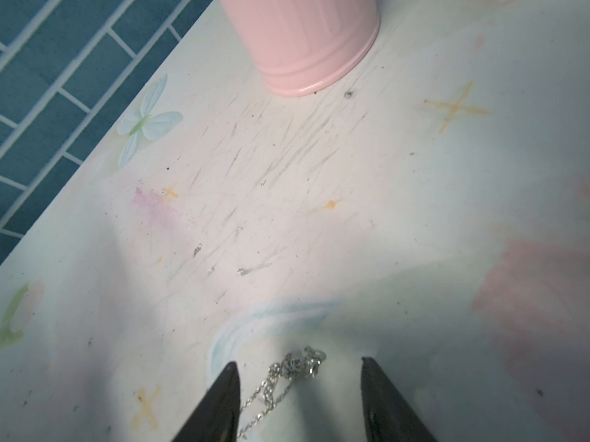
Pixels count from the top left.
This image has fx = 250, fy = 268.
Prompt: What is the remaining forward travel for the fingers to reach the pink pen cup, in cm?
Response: 10.7 cm more.

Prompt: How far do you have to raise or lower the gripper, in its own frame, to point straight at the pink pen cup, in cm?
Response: Go 11.4 cm up.

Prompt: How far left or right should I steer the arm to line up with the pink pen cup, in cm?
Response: Roughly 0.6 cm to the right for the pink pen cup.

